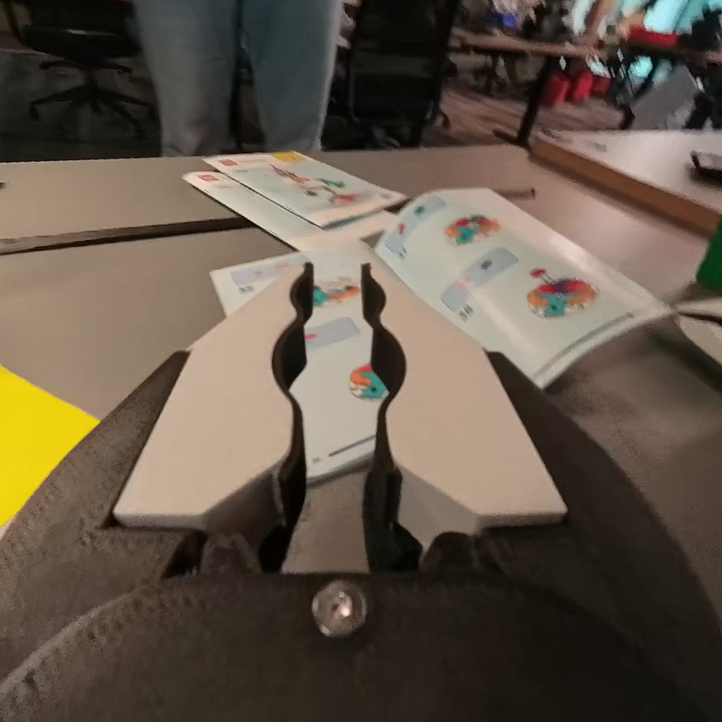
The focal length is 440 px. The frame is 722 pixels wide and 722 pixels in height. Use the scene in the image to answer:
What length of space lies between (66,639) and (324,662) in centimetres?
2.9

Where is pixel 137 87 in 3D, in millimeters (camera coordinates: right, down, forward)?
(-1487, -1826, 2628)

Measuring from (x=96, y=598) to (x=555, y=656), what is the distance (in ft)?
0.177

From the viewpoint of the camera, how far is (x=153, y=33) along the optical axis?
29.63 inches

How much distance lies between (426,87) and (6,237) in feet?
6.788

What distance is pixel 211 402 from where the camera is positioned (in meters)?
0.083

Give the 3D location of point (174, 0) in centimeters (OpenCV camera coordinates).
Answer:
(-34.3, -65.9, 70.7)

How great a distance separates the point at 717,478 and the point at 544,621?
23.6 centimetres

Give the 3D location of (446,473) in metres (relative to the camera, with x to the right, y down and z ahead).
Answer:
(0.013, 0.017, 0.073)

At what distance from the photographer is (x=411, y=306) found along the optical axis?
11.0 cm

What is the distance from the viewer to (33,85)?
2.680 meters

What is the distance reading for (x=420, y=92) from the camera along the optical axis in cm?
189.5

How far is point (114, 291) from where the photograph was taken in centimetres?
26.3

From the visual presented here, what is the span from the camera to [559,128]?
3.903 meters

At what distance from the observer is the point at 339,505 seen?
7.41 inches

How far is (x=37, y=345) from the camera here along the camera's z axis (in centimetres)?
22.3

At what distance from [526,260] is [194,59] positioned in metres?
0.856
